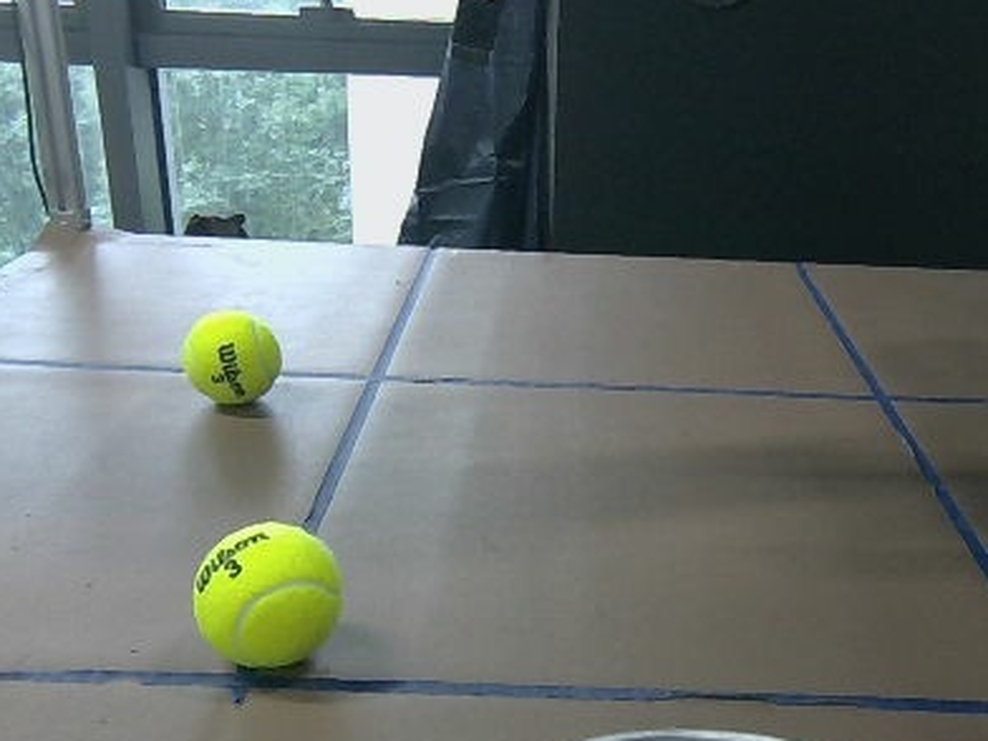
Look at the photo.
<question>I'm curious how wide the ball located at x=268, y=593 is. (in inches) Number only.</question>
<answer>2.6</answer>
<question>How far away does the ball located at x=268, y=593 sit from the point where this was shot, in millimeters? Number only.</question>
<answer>530</answer>
